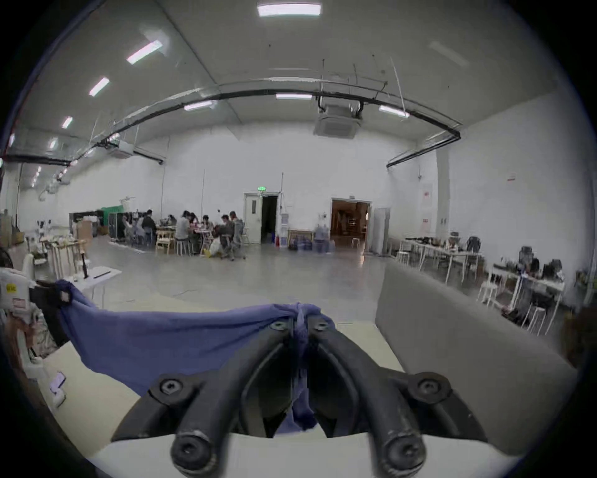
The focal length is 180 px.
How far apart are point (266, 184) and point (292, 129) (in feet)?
8.528

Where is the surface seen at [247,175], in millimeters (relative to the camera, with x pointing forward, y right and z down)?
(6668, -2078, -2593)

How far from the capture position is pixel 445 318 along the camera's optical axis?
0.491 m

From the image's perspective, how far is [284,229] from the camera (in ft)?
22.079

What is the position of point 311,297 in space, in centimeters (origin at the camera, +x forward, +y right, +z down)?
(276.8, 21.7, 94.0)

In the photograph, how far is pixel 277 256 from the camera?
211.93 inches

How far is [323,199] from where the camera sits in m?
6.809

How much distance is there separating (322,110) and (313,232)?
4298 mm

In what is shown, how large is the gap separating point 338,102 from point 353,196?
362.3 cm

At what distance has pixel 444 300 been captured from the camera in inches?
20.62

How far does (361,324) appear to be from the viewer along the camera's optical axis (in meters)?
1.171

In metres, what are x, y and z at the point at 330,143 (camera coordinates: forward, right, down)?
(6.503, 1.338, -3.900)

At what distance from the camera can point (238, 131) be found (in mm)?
6197

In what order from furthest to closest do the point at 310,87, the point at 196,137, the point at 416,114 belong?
the point at 196,137 → the point at 310,87 → the point at 416,114

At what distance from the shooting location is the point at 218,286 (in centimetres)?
279.0

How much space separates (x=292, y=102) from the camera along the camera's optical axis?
5.046m

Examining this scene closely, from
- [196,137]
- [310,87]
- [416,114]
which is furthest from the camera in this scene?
[196,137]

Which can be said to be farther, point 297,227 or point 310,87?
point 297,227

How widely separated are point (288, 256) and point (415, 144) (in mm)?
7825

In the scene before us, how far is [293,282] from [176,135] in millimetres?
8828

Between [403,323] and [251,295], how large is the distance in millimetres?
2282

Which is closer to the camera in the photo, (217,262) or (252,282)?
(252,282)

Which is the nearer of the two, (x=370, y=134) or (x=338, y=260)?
(x=338, y=260)
